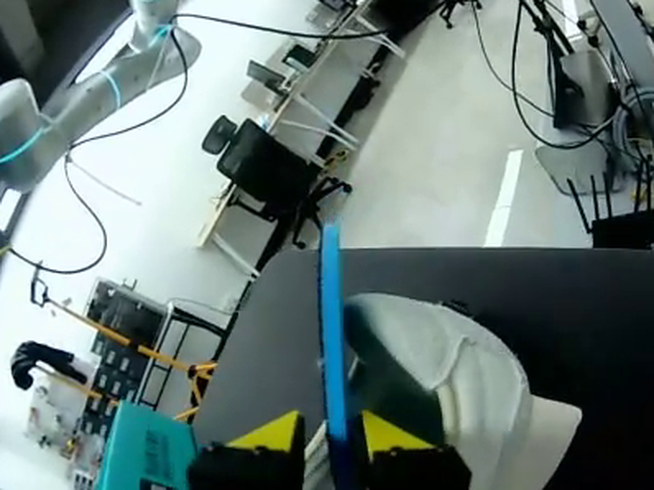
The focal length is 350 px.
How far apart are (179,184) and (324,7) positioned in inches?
115.48

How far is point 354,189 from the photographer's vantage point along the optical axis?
2630 mm

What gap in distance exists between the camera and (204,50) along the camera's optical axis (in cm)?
313.2

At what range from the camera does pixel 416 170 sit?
6.613 feet

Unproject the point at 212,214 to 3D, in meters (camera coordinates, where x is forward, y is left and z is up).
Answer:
(2.778, 0.945, 0.270)

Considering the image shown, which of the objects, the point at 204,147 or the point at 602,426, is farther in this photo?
the point at 204,147

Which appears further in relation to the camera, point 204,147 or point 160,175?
point 160,175

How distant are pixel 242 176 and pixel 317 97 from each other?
1.797 meters

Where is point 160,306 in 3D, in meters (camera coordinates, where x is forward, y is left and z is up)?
(2.565, 1.364, -0.470)

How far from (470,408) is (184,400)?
3.431 m

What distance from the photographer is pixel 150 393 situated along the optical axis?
2755 mm

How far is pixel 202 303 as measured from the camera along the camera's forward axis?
3.031 m

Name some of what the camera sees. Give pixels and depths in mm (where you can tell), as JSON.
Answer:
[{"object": "shoe", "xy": [475, 382], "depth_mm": 112}, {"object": "insole", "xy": [329, 318]}]

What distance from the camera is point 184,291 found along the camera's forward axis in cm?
296.0

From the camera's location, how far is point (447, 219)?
1539mm

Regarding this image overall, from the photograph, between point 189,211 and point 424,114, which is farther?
point 189,211

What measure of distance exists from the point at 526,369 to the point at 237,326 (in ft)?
1.889

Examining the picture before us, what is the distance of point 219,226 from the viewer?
311.4cm
